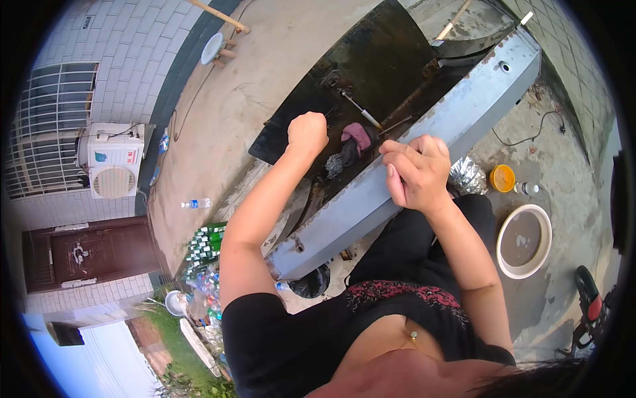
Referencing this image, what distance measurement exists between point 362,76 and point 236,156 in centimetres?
87.4

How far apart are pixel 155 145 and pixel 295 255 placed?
268.6 cm

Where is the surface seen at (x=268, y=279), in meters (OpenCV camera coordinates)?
(-0.068, 0.112, 0.278)

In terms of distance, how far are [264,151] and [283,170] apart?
263 mm

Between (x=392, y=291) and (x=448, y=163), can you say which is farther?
(x=392, y=291)

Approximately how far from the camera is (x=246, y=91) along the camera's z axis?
3.427 ft

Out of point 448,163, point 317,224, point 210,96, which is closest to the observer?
point 448,163

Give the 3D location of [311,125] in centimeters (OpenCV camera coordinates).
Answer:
(-0.5, -13.8, 34.9)

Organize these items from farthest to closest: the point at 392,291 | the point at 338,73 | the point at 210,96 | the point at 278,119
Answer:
the point at 210,96 > the point at 278,119 > the point at 338,73 > the point at 392,291

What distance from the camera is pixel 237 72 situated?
109.1 cm

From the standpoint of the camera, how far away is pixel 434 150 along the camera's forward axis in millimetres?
210

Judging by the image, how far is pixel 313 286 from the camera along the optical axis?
1.039 metres

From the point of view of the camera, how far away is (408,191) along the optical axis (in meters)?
0.235

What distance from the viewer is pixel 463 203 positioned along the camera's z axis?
0.482m

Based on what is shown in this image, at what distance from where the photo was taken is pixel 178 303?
226.5 centimetres

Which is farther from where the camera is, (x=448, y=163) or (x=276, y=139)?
(x=276, y=139)

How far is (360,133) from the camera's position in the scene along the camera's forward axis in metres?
0.551

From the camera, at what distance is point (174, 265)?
2118 millimetres

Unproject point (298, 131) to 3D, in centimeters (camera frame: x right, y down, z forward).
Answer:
(-3.0, -12.7, 34.8)

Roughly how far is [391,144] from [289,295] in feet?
4.927

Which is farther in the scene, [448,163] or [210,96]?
[210,96]

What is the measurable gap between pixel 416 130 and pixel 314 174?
502 mm

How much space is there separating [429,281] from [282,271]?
0.349 m
